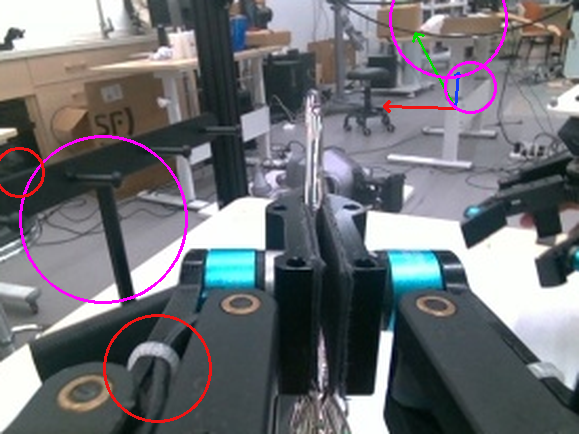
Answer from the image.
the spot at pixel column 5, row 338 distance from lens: 1.10 meters
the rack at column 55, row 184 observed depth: 0.26 meters
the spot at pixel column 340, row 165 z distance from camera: 2.07 meters
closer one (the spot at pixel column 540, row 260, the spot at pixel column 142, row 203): the spot at pixel column 540, row 260
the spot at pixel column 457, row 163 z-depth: 2.58 meters
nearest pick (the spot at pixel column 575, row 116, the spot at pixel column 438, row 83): the spot at pixel column 575, row 116
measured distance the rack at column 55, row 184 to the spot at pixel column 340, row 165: 1.85 meters
